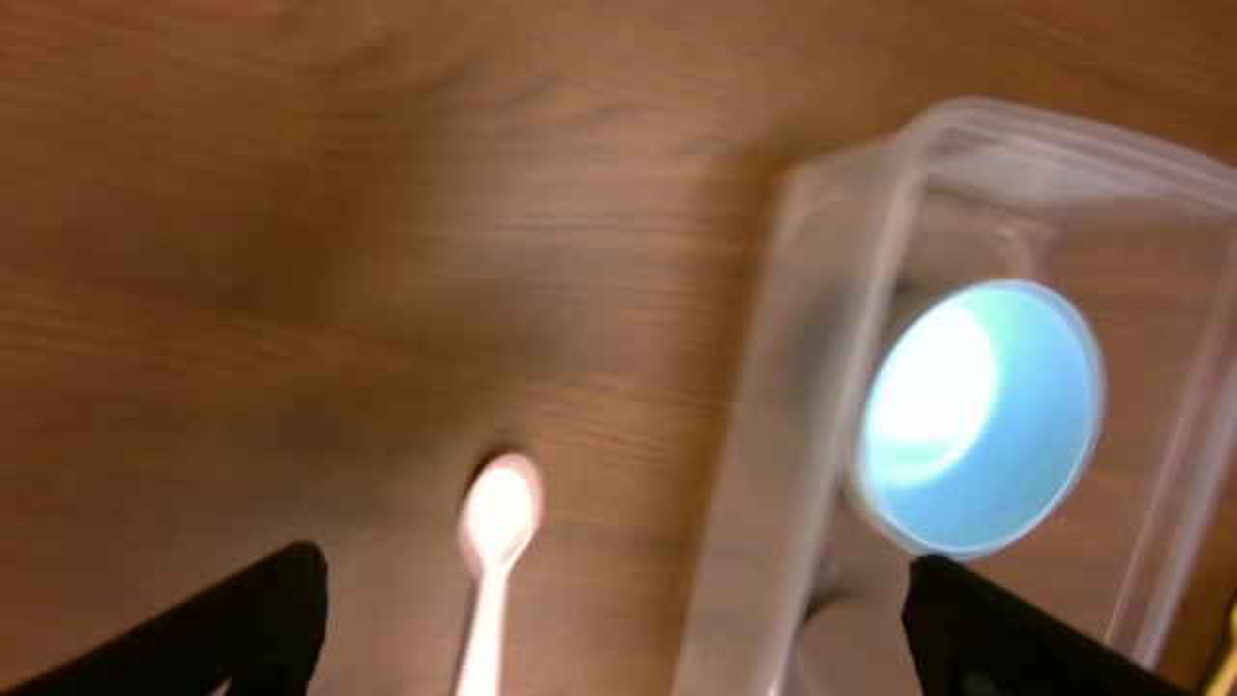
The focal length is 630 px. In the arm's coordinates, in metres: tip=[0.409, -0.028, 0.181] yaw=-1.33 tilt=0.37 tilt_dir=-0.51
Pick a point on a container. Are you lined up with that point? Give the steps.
Container: pixel (1011, 192)
Going straight down, the gripper lands at: (507, 347)
Offset right in the picture: about 0.245 m
Offset up in the picture: about 0.073 m
Picture right, in the arm's axes = (cos(yaw), sin(yaw)) = (cos(-1.33), sin(-1.33)) = (0.238, -0.971)
Picture up, in the arm's axes = (-sin(yaw), cos(yaw)) = (0.971, 0.238)
Move = offset right * picture right + offset up * picture up = 0.245 * (0.238, -0.971) + 0.073 * (0.971, 0.238) = (0.129, -0.221) m
Goal = tip + move = (0.409, -0.028) + (0.129, -0.221) = (0.538, -0.249) m
Distance to move = sqrt(0.129^2 + (-0.221)^2) = 0.256 m
Lined up (within 0.02 m)? 0.256 >= 0.02, so no
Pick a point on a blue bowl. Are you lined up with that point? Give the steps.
Blue bowl: pixel (986, 397)
Going straight down, the gripper lands at: (507, 347)
Offset right in the picture: about 0.234 m
Offset up in the picture: about -0.029 m
Picture right, in the arm's axes = (cos(yaw), sin(yaw)) = (cos(-1.33), sin(-1.33)) = (0.238, -0.971)
Picture up, in the arm's axes = (-sin(yaw), cos(yaw)) = (0.971, 0.238)
Move = offset right * picture right + offset up * picture up = 0.234 * (0.238, -0.971) + (-0.029) * (0.971, 0.238) = (0.028, -0.234) m
Goal = tip + move = (0.409, -0.028) + (0.028, -0.234) = (0.437, -0.262) m
Distance to move = sqrt(0.028^2 + (-0.234)^2) = 0.236 m
Lined up (within 0.02 m)? 0.236 >= 0.02, so no
